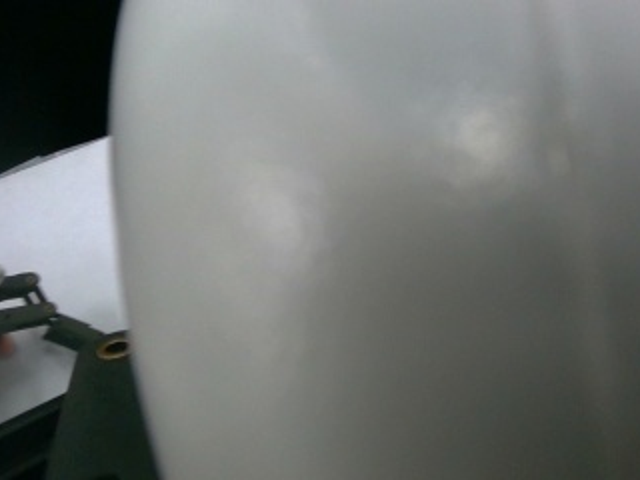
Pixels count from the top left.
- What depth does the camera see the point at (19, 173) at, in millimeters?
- About 429mm
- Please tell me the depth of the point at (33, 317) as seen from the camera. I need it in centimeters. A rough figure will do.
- About 27cm
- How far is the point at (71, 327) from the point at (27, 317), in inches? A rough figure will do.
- About 1in
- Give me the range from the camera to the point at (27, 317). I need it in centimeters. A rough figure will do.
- About 27cm
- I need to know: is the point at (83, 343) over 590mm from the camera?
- Nope
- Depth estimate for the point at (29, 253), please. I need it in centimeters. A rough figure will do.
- About 37cm
